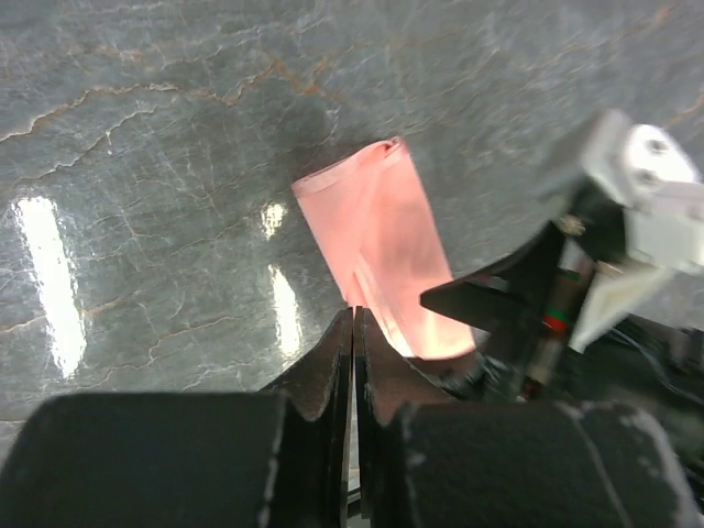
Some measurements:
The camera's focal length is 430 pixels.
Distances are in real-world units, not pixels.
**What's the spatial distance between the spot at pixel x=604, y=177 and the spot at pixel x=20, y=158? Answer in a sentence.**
The vector from the spot at pixel x=604, y=177 to the spot at pixel x=20, y=158 has a length of 25.4 cm.

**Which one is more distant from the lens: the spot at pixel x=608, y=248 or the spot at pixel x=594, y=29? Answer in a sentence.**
Ranking the spot at pixel x=608, y=248 and the spot at pixel x=594, y=29 by depth, the farther comes out as the spot at pixel x=594, y=29.

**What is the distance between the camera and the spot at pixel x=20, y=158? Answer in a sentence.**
Relative to the camera, the spot at pixel x=20, y=158 sits at a depth of 20.9 cm.

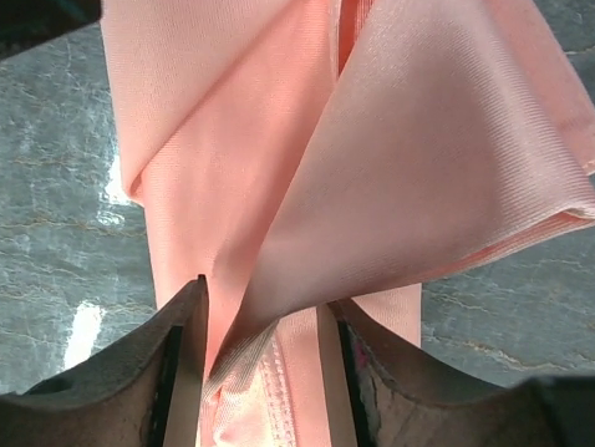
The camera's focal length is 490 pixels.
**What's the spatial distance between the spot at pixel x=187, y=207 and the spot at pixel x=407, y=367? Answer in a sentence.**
The vector from the spot at pixel x=187, y=207 to the spot at pixel x=407, y=367 has a length of 9.5 cm.

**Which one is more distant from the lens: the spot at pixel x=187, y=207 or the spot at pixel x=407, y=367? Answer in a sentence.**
Ranking the spot at pixel x=187, y=207 and the spot at pixel x=407, y=367 by depth, the farther comes out as the spot at pixel x=187, y=207.

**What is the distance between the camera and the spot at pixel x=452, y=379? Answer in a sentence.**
Relative to the camera, the spot at pixel x=452, y=379 sits at a depth of 7.8 cm.

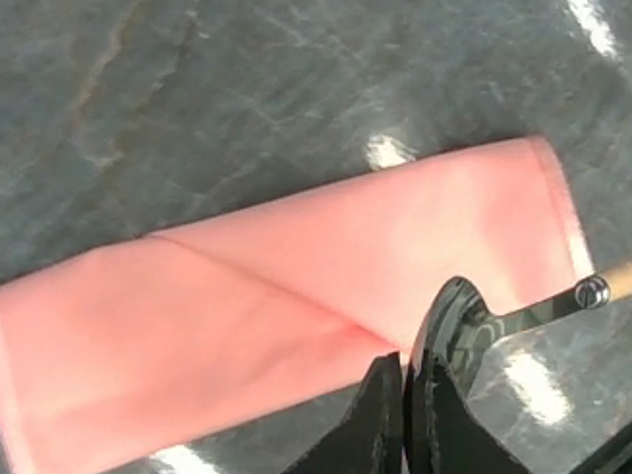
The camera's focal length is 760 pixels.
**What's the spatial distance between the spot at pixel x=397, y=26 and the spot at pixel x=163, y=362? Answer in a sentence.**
The vector from the spot at pixel x=397, y=26 to the spot at pixel x=163, y=362 has a length of 17.4 cm.

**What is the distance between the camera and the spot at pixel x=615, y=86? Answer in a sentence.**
Relative to the camera, the spot at pixel x=615, y=86 sits at a depth of 36.0 cm.

